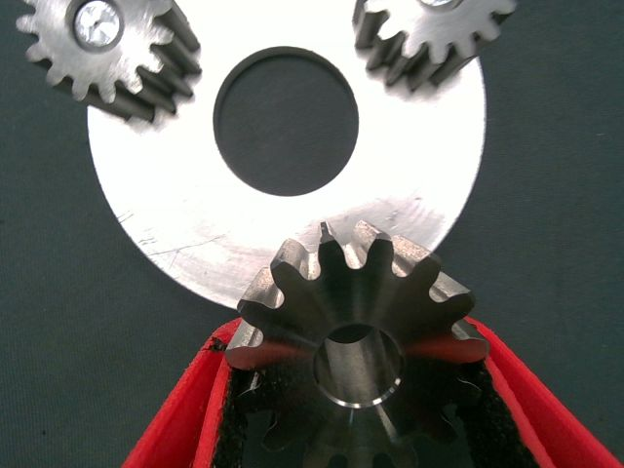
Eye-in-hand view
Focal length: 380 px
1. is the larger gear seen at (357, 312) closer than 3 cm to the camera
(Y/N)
N
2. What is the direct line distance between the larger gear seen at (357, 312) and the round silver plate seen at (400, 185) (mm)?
about 75 mm
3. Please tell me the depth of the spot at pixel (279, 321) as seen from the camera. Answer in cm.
about 7.0 cm
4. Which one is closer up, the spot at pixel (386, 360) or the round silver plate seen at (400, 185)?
the spot at pixel (386, 360)
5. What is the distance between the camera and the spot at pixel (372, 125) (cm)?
about 13.3 cm
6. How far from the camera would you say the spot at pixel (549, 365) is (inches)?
about 6.0 in
